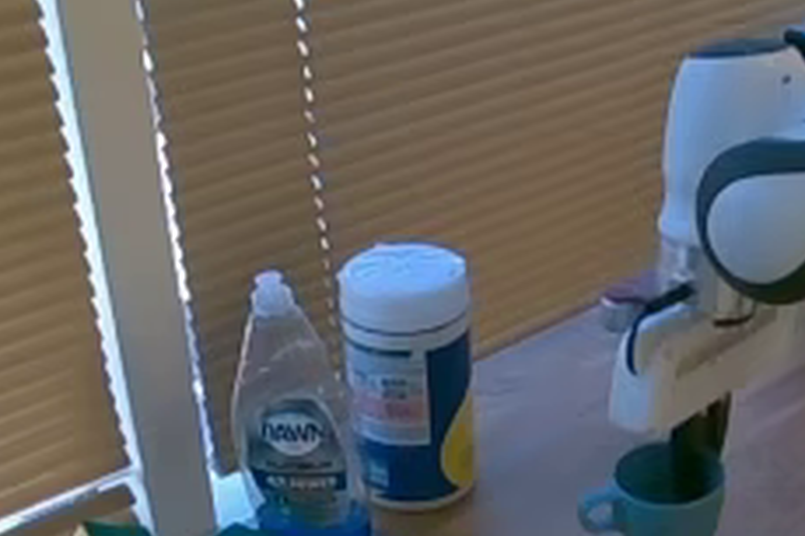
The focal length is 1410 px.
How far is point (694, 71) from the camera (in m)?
0.906
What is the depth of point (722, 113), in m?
0.899
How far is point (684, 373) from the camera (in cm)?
96.5
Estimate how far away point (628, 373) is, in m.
0.946
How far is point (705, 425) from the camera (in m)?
1.029
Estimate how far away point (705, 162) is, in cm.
91.5
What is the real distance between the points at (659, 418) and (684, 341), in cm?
5.5
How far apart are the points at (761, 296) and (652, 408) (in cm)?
13.6
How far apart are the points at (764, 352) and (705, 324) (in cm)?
10.3
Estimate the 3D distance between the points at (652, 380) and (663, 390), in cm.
1.6
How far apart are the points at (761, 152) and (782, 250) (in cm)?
5.8
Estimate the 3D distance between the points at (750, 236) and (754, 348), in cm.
23.4
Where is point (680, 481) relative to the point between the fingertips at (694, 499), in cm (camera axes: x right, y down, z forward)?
-1.2, -1.4, -1.2
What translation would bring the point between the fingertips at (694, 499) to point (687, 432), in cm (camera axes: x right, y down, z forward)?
-1.1, -5.1, -4.5
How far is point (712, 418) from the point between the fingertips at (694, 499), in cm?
7.5
